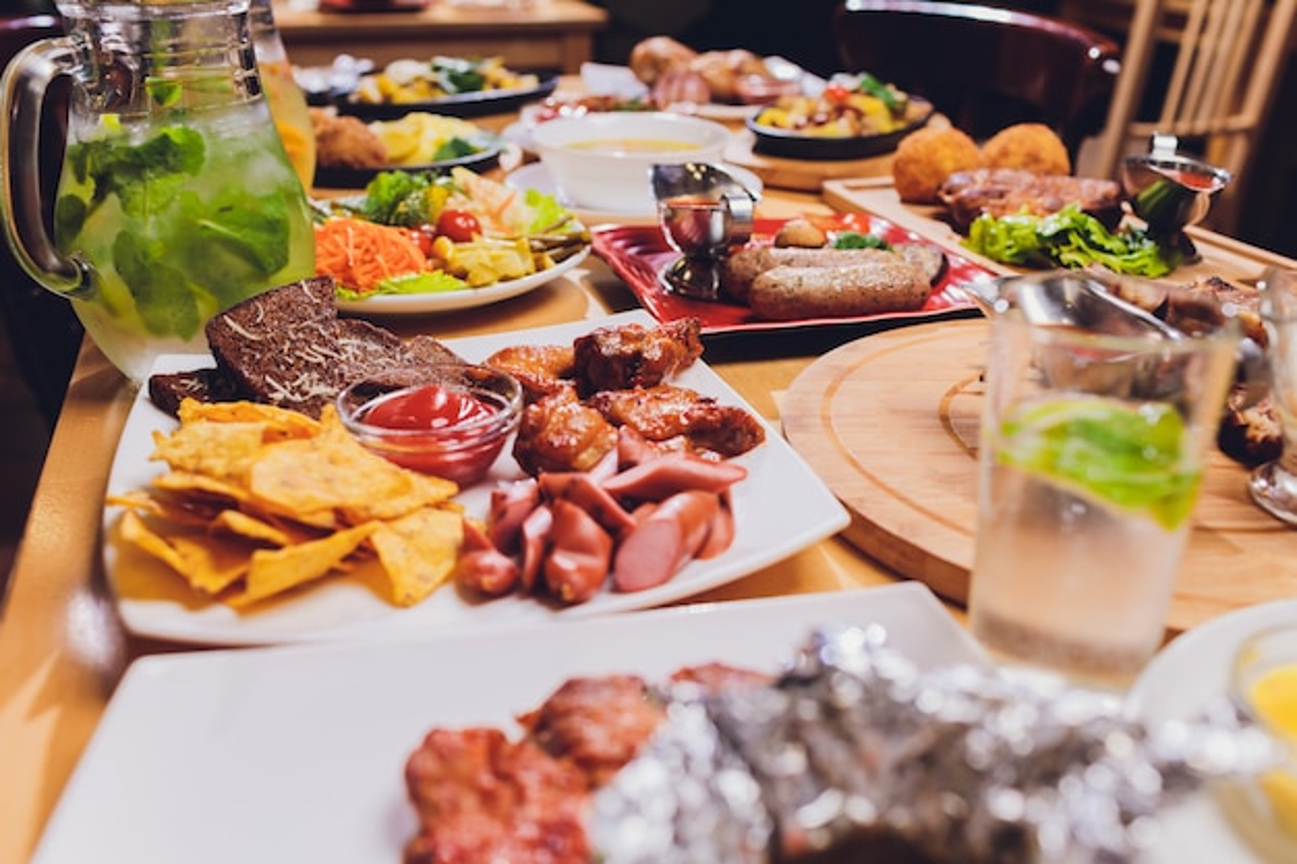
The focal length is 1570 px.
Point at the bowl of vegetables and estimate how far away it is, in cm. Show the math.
Location: (442, 243)
Edge pixels: (315, 249), (589, 235)
Span in the image = sqrt((589 - 315)^2 + (249 - 235)^2) = 274 px
Real span: about 17.7 cm
Depth = focal length * real span / span in the image = 1570 * 17.7 / 274 = 101.4 cm
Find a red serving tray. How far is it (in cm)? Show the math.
Location: (736, 318)
Edge pixels: (595, 251), (989, 276)
Span in the image = sqrt((989 - 595)^2 + (276 - 251)^2) = 395 px
Real span: about 26.2 cm
Depth = focal length * real span / span in the image = 1570 * 26.2 / 395 = 104.1 cm
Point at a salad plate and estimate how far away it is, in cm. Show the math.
Location: (359, 610)
Edge pixels: (110, 579), (831, 498)
Span in the image = sqrt((831 - 110)^2 + (579 - 498)^2) = 726 px
Real span: about 32.0 cm
Depth = focal length * real span / span in the image = 1570 * 32.0 / 726 = 69.2 cm
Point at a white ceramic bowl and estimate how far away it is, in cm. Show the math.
Location: (622, 154)
Edge pixels: (545, 166), (728, 137)
Span in the image = sqrt((728 - 545)^2 + (166 - 137)^2) = 185 px
Real span: about 14.1 cm
Depth = focal length * real span / span in the image = 1570 * 14.1 / 185 = 119.7 cm
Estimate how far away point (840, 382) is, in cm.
88.3
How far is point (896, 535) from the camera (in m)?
0.74
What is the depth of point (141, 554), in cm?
70.2
